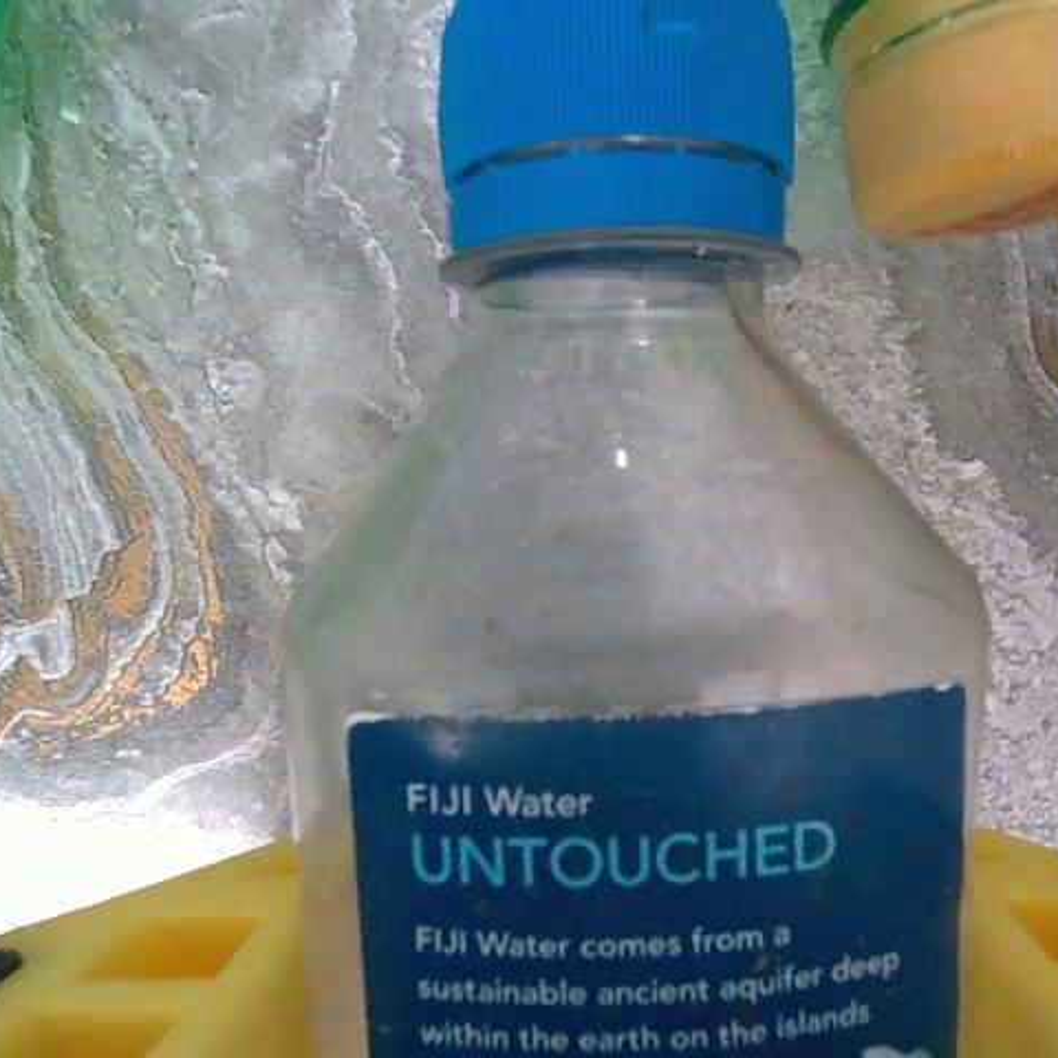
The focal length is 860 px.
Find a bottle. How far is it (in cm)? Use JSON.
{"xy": [633, 666], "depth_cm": 5.5}
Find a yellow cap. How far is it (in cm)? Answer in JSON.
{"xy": [997, 115], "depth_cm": 6.7}
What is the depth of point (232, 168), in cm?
9.8
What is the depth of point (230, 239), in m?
0.099
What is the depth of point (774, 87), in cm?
6.8
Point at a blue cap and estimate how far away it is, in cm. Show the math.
Location: (589, 111)
Edge pixels: (439, 125), (792, 125)
Size in the image = 792 − 439 = 353 px
Real size ≈ 2.8 cm
Depth = focal length × real size ÷ size in the image = 860 × 2.8 ÷ 353 = 6.8 cm
